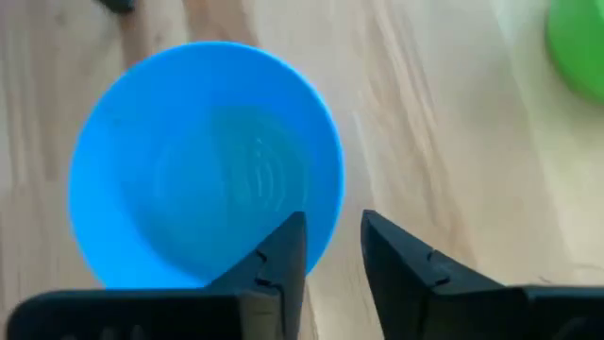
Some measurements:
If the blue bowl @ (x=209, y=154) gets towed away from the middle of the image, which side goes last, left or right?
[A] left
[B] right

B

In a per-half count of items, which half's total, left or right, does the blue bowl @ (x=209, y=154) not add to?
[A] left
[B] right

B

